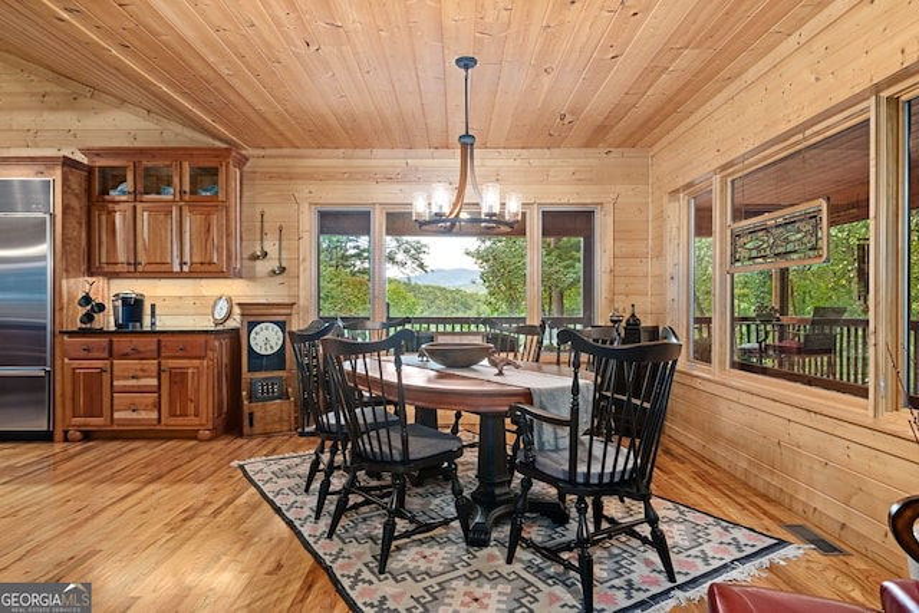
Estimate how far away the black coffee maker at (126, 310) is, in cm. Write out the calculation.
Edges: (127, 290), (127, 330)
True span: about 35.3 cm
Apparent span = 330 - 290 = 40 px
Focal length: about 550 px
Depth = focal length * true span / apparent span = 550 * 35.3 / 40 = 485.4 cm
